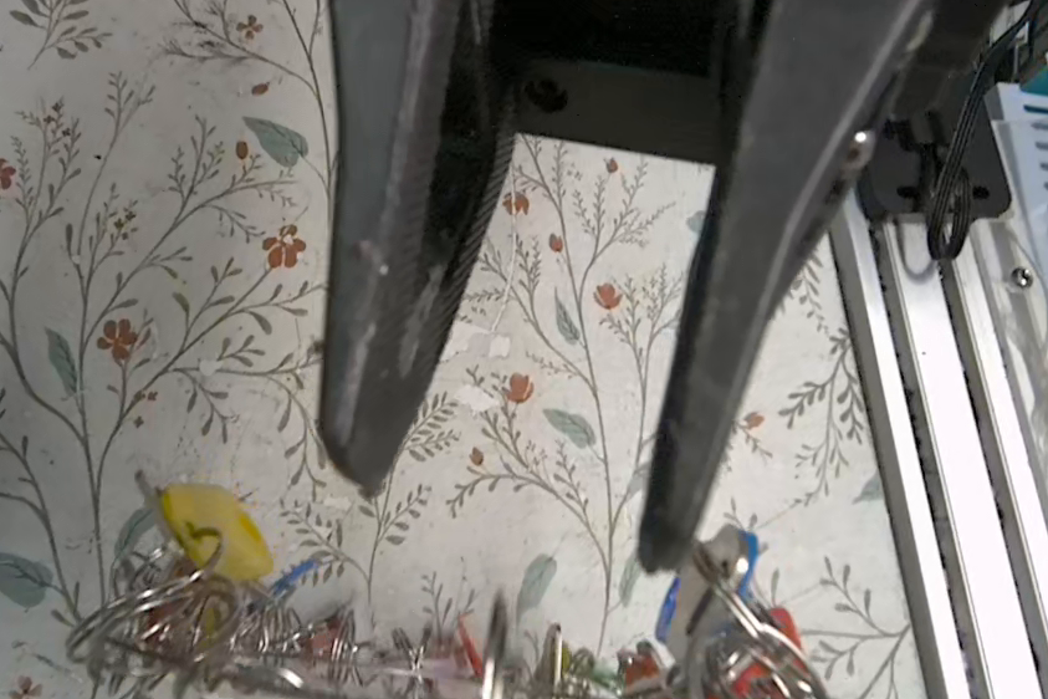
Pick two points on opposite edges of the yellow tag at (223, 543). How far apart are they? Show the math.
Real size ≈ 4.3 cm
Endpoints: (185, 484), (248, 582)
Size in pixels = √((248 - 185)² + (582 - 484)²) = 117 px
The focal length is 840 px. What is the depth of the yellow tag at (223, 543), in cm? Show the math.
Depth = focal length × real size / size in pixels = 840 × 4.3 / 117 = 30.9 cm
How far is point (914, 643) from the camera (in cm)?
33.0
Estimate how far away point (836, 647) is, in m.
0.326
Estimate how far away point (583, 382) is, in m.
0.354
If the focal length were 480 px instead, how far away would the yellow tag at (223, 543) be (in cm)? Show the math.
Depth = focal length × real size / size in pixels = 480 × 4.3 / 117 = 17.6 cm
